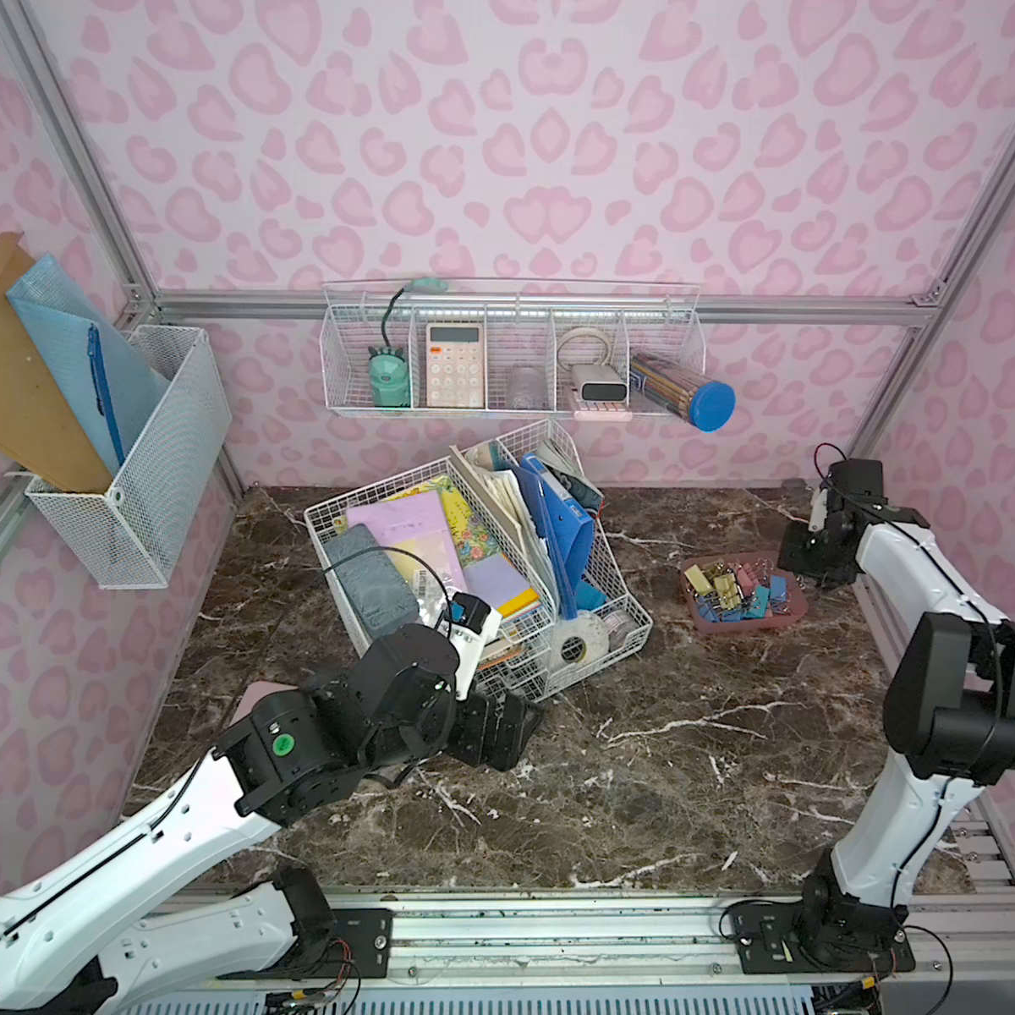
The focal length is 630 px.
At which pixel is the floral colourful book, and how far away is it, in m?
(470, 538), 0.881 m
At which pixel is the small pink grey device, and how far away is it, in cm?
(599, 392), 90.8 cm
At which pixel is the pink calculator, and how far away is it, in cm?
(454, 352), 96.3 cm
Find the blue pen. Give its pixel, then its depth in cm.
(105, 403), 68.9 cm
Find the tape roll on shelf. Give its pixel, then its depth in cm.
(574, 331), 97.2 cm
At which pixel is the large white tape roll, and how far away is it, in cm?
(594, 634), 94.9 cm
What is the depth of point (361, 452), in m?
1.20
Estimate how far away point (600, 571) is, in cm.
103.2
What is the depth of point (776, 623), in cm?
102.1
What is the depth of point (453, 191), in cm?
86.8
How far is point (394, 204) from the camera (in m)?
0.88
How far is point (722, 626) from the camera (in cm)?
102.3
